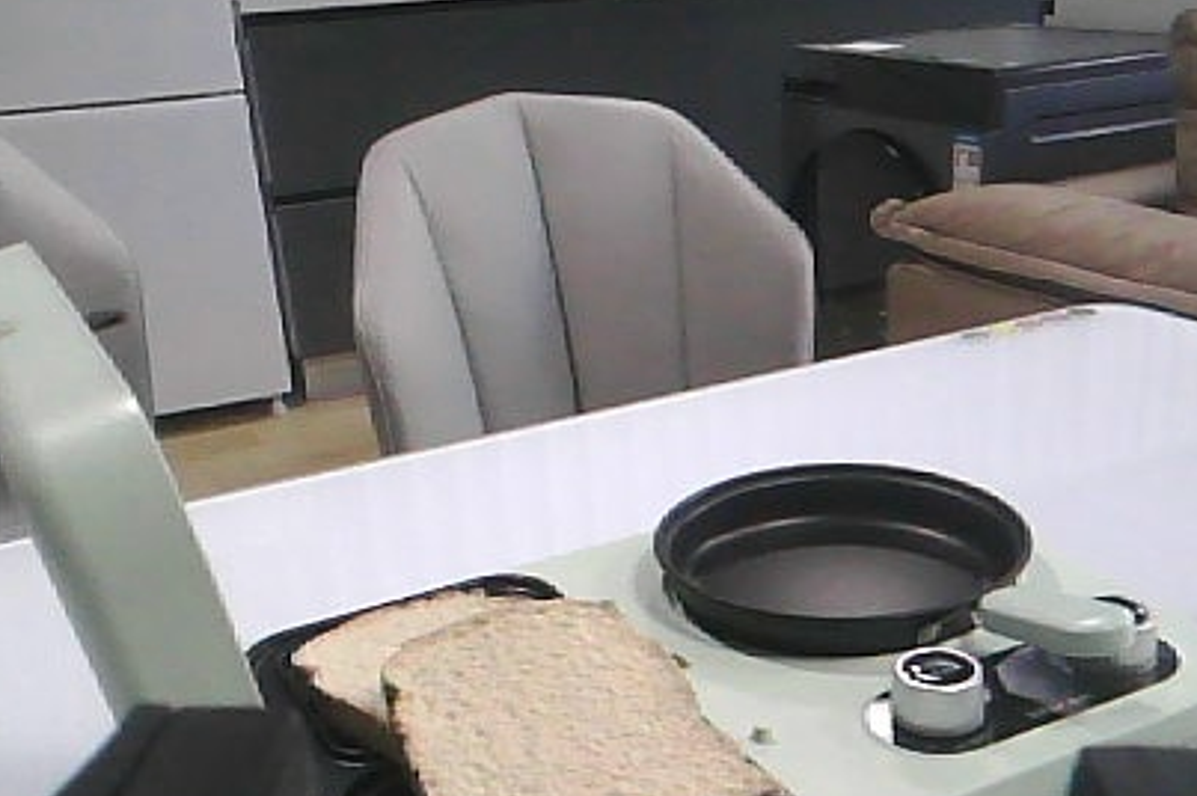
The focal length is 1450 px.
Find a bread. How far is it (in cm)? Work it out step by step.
Position in the image: (571, 764)
Opposite edges: (419, 795), (697, 699)
Span in the image = √((697 − 419)² + (795 − 699)²) = 294 px
True span ≈ 10.0 cm
Depth = focal length × true span / span in the image = 1450 × 10.0 / 294 = 49.3 cm
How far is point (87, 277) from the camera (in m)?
1.619
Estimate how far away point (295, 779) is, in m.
0.103
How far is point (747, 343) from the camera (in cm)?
151.3
